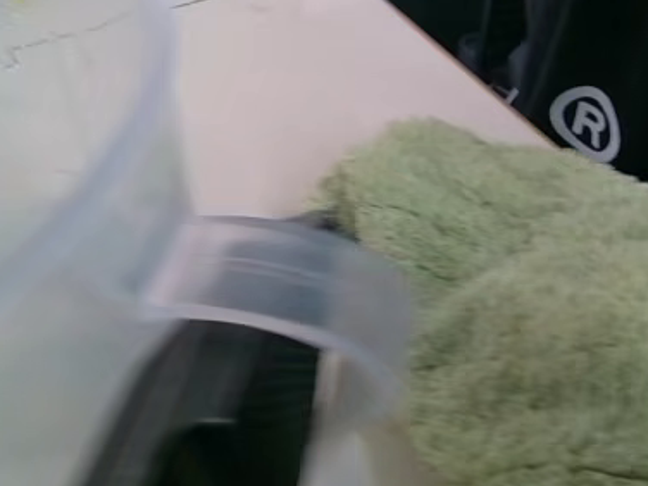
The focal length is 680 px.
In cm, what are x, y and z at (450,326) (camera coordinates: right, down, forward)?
(2.5, 1.7, 13.5)

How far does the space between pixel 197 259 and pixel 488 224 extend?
0.321 ft

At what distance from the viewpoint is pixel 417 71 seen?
0.249m

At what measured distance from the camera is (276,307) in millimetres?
74

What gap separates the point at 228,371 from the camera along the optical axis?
0.066 m

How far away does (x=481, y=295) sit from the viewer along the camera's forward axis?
0.138 meters

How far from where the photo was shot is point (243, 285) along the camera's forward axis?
0.076m

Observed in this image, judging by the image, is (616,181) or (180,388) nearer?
(180,388)

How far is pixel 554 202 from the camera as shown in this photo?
0.533ft

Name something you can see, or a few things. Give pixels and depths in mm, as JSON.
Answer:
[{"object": "green cloth", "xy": [583, 350], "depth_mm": 118}]

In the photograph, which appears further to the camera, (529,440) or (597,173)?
(597,173)

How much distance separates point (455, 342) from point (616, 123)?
10.61 inches

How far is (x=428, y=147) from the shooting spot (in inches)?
6.75

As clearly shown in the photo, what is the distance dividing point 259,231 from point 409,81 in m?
0.175

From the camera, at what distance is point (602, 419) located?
108mm

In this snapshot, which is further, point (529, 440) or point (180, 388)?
point (529, 440)

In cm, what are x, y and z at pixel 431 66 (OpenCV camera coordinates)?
(4.1, -6.7, 25.1)

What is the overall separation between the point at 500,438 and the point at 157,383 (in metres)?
0.071
